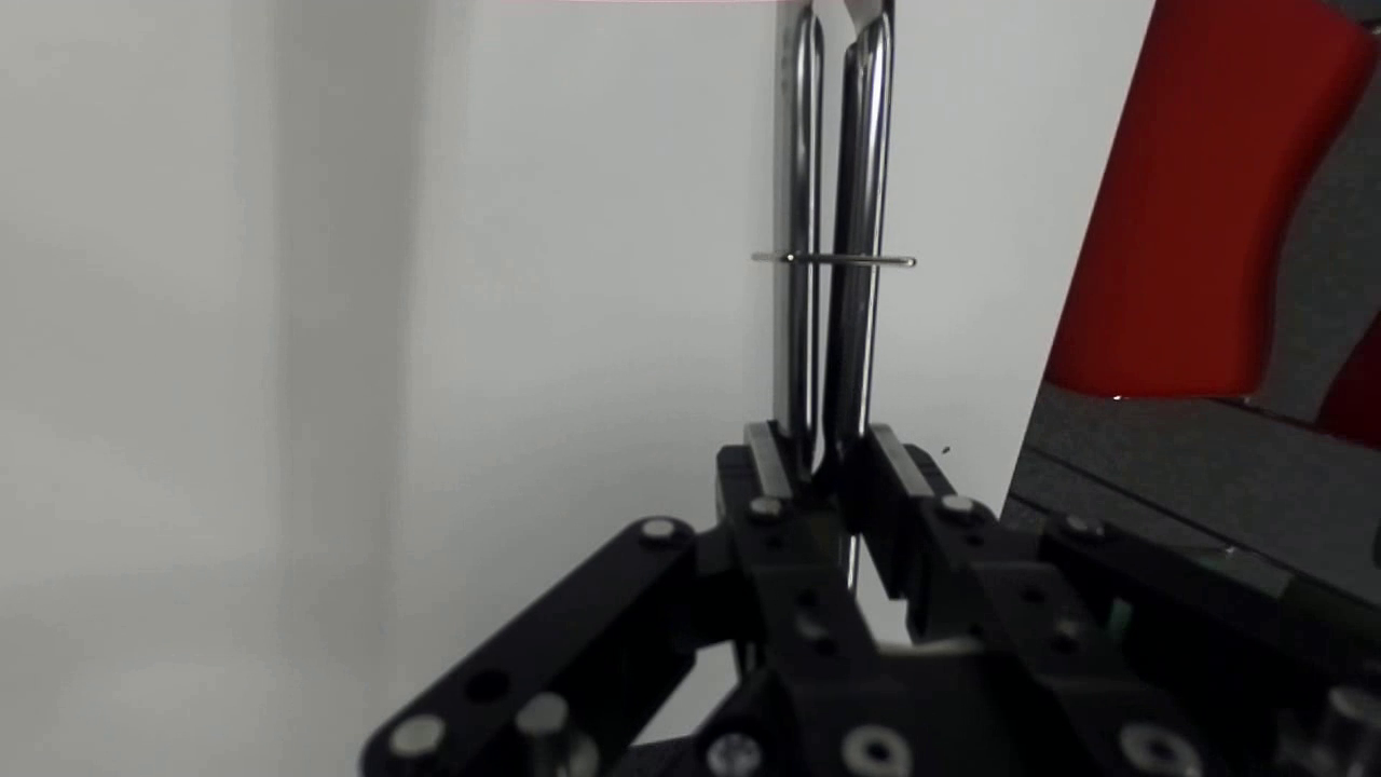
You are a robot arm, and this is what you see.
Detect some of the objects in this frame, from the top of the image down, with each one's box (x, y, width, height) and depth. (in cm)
- red plastic chair: [1047, 0, 330, 397], 78.7 cm
- red plastic chair: [1316, 314, 65, 136], 90.9 cm

